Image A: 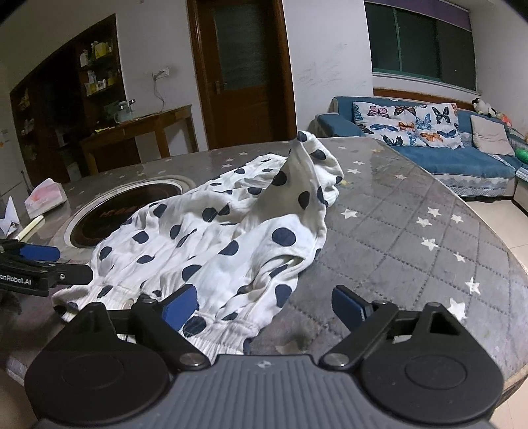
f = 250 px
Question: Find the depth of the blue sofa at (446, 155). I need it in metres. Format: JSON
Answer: {"result_m": 1.469}

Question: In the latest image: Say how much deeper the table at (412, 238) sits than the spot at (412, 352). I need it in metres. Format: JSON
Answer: {"result_m": 0.186}

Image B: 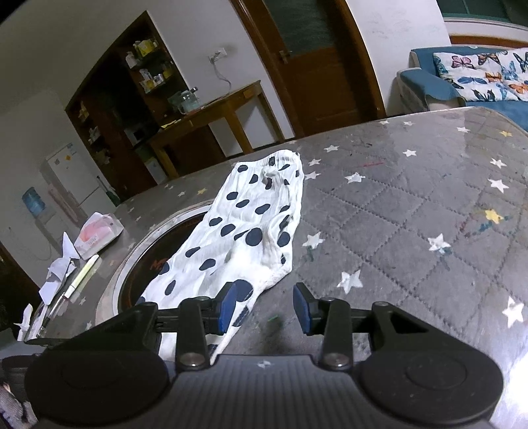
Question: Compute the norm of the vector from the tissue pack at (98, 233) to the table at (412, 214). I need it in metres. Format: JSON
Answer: {"result_m": 0.604}

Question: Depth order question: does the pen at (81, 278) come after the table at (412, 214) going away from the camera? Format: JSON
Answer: {"result": true}

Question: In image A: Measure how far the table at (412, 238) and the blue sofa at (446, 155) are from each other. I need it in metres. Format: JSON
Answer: {"result_m": 1.858}

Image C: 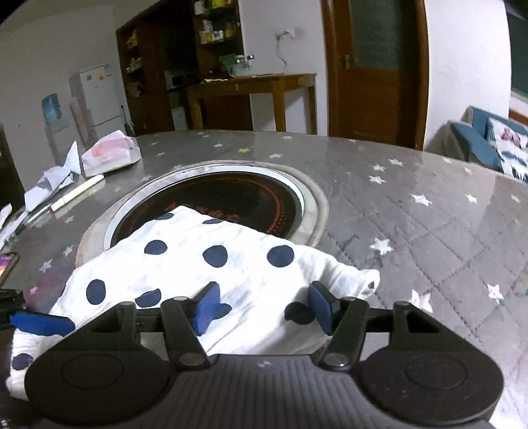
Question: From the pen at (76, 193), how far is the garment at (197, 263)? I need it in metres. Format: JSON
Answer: {"result_m": 0.401}

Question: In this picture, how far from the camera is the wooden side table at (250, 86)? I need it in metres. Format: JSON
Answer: {"result_m": 1.372}

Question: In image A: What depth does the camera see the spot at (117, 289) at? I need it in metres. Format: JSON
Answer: {"result_m": 0.200}

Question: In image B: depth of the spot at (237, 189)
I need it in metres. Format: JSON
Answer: {"result_m": 0.398}

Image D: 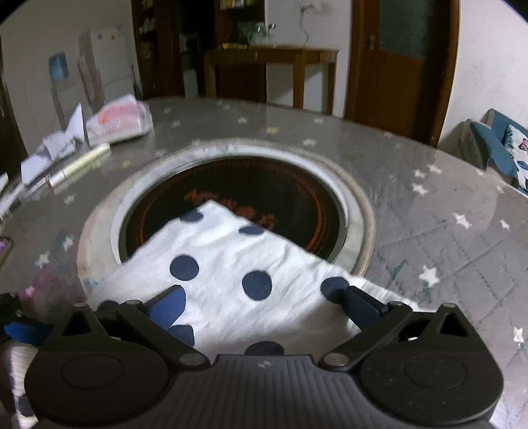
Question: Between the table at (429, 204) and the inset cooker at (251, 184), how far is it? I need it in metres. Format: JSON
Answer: {"result_m": 0.217}

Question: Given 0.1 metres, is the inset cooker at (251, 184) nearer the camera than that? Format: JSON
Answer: {"result": false}

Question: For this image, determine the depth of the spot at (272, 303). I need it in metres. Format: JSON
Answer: {"result_m": 0.147}

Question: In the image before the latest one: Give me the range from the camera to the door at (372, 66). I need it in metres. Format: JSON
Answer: {"result_m": 1.648}

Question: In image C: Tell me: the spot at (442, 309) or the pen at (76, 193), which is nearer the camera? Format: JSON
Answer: {"result": "spot at (442, 309)"}

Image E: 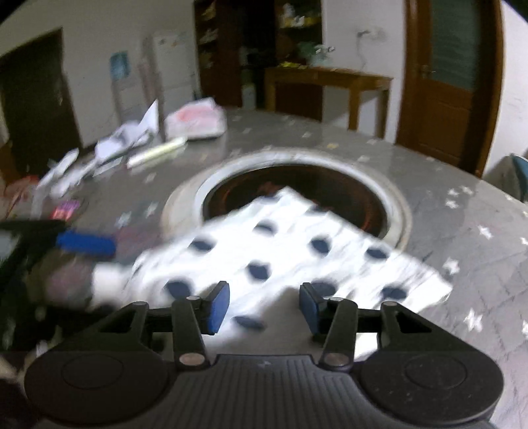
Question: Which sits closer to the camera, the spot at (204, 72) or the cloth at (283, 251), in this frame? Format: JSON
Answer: {"result": "cloth at (283, 251)"}

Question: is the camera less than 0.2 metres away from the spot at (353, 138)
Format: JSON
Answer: {"result": false}

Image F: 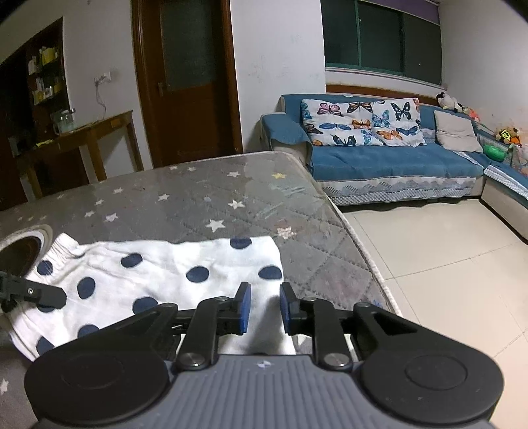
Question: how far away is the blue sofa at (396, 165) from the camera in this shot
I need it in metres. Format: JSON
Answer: {"result_m": 1.368}

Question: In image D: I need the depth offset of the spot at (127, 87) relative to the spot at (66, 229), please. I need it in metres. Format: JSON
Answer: {"result_m": 2.334}

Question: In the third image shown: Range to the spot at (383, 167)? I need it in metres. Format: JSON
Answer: {"result_m": 0.345}

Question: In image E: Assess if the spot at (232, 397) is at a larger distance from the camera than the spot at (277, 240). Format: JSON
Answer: {"result": false}

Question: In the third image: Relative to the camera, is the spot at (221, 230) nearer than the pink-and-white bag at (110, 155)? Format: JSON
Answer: {"result": true}

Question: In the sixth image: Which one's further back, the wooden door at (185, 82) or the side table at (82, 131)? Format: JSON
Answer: {"result": "wooden door"}

